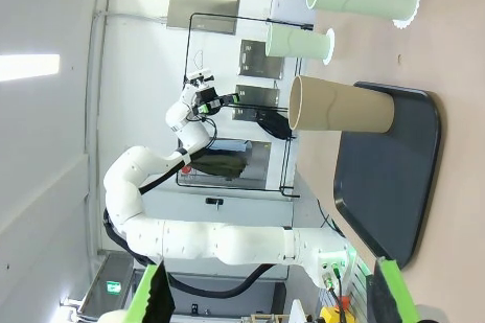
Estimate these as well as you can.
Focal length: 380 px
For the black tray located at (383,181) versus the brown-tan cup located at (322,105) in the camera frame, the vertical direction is down.
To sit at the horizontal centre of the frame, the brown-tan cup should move left.
